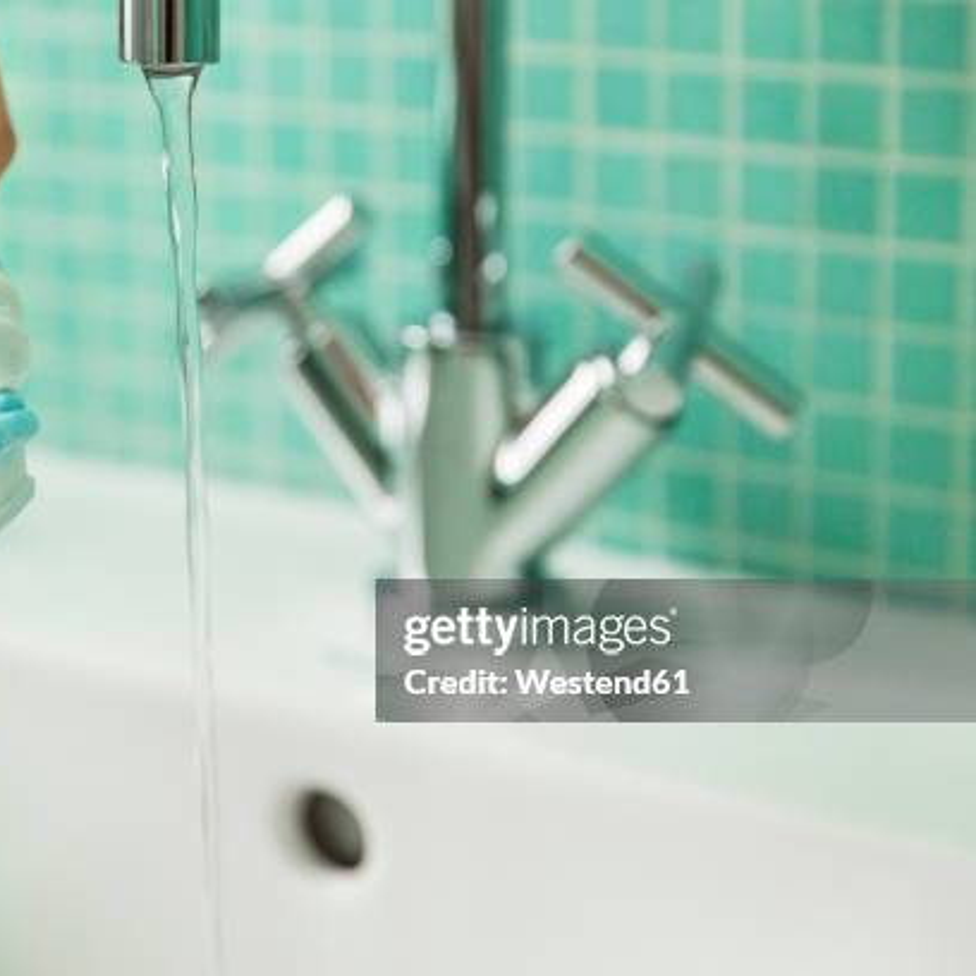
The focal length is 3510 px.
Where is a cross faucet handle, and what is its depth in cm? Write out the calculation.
Pixel: (680, 326)
Edges: (565, 242), (793, 419)
Size in the image = √((793 - 565)² + (419 - 242)²) = 289 px
Real size ≈ 7.1 cm
Distance from the camera = focal length · real size / size in the image = 3510 · 7.1 / 289 = 86.2 cm
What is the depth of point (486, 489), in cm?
89.4
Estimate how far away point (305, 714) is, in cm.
89.6
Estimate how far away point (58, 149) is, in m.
1.022
